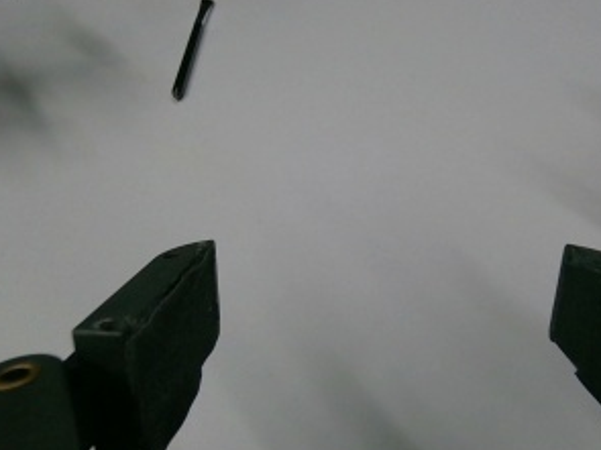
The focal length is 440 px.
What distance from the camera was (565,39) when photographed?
0.965ft

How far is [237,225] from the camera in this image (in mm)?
231

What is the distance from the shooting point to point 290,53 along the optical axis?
1.096 ft

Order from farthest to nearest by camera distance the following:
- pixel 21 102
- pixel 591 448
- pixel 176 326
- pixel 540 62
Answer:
pixel 21 102 → pixel 540 62 → pixel 591 448 → pixel 176 326

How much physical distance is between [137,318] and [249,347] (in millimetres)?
123

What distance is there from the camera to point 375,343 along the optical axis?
0.576 ft

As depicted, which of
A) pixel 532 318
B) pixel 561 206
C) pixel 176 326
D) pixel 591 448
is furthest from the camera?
pixel 561 206

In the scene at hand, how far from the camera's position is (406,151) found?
24.4cm

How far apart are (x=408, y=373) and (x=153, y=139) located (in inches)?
8.41

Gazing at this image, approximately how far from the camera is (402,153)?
0.801 feet

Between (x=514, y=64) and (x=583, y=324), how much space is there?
0.254 meters

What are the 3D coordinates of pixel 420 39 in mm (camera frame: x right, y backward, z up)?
(89, -320, 136)

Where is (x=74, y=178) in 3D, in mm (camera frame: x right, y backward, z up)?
(-134, -278, 28)

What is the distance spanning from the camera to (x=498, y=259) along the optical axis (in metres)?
0.190

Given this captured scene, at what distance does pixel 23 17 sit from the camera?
443 millimetres

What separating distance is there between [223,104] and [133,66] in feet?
0.337

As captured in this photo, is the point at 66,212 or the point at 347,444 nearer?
the point at 347,444

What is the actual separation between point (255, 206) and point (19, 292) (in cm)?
12.1

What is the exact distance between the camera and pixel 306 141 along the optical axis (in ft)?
0.868

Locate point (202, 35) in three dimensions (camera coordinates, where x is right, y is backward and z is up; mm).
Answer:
(-79, -374, 156)

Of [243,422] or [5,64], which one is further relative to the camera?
[5,64]

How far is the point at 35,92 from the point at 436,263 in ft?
1.065

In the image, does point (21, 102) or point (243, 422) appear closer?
point (243, 422)
